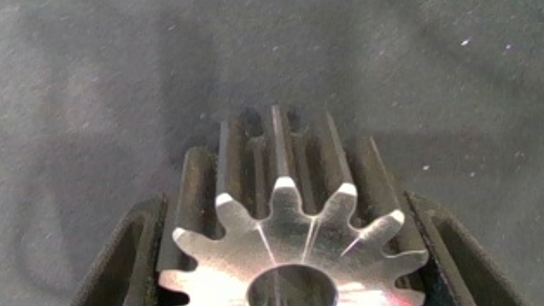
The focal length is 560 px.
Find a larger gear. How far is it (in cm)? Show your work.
Position in the image: (297, 296)
Endpoints: (178, 222), (405, 275)
Size in the image = √((405 − 178)² + (275 − 222)²) = 233 px
Physical size ≈ 4.1 cm
Distance from the camera = focal length × physical size / size in the image = 560 × 4.1 / 233 = 9.9 cm
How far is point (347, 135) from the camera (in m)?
0.132
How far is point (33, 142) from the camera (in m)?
0.134
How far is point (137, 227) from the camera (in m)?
0.112
